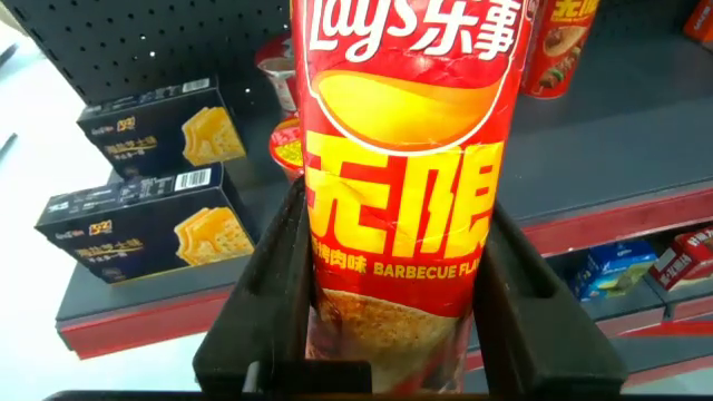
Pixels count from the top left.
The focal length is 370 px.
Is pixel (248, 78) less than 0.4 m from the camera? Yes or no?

no

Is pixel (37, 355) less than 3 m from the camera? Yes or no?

yes

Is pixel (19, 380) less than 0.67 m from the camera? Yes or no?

no

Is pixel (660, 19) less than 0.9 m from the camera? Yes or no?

yes

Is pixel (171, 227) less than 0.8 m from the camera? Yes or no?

yes

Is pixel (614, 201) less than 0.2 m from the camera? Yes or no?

no

